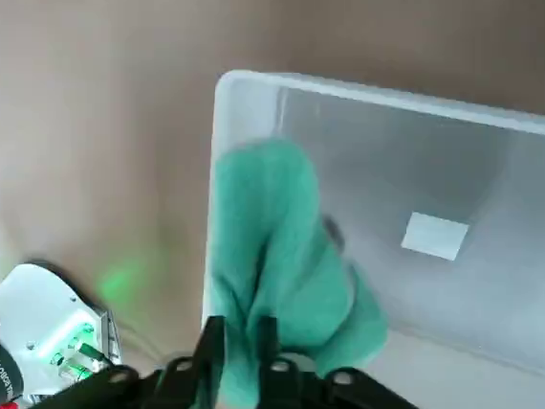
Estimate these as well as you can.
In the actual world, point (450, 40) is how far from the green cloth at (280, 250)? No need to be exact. 20 cm
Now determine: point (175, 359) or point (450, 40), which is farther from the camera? point (450, 40)
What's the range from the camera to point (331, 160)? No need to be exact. 31 cm
